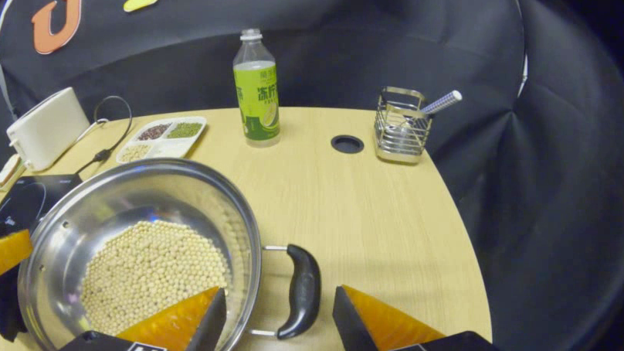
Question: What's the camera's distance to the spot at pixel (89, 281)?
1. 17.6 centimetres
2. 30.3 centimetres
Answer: 1

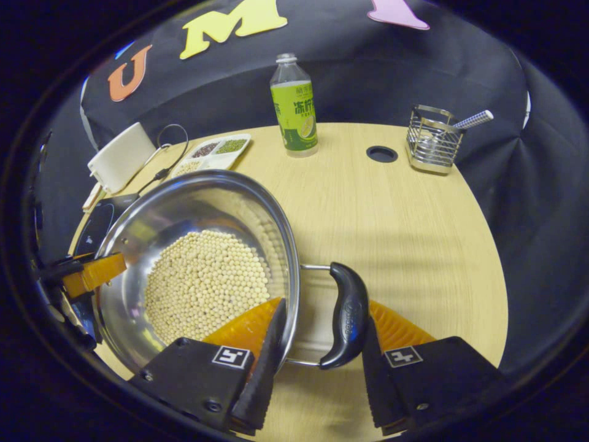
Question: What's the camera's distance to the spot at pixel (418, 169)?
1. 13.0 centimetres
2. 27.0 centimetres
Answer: 2

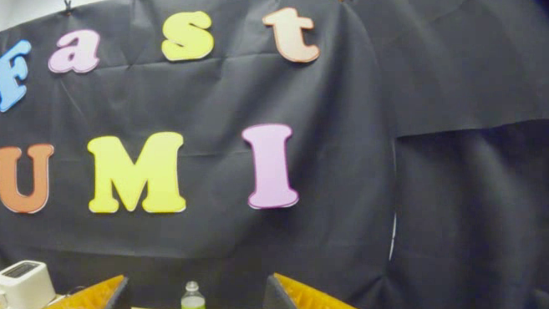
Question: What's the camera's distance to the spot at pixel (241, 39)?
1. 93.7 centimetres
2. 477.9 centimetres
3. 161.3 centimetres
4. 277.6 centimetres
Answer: 1

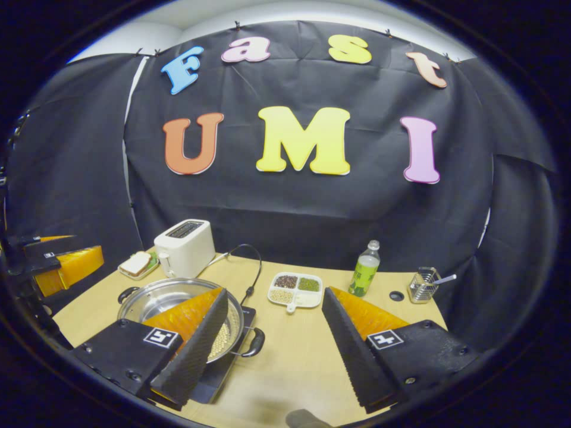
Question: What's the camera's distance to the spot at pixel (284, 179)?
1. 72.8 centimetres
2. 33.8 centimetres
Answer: 1

